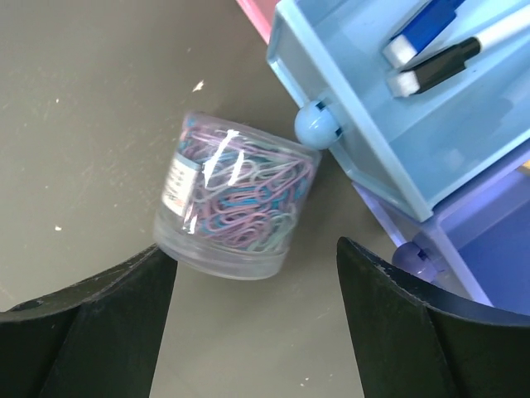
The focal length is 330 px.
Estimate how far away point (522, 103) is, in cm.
13.6
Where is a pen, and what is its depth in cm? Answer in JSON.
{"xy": [422, 25], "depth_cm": 14.1}
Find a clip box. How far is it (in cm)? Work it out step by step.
Location: (237, 195)
Edge pixels: (208, 273), (255, 129)
Apparent size = sqrt((255 - 208)**2 + (273 - 129)**2) = 151 px
True size ~ 5.7 cm
Distance = focal length * true size / apparent size = 330 * 5.7 / 151 = 12.5 cm
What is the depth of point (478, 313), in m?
0.070
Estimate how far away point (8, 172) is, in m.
0.166
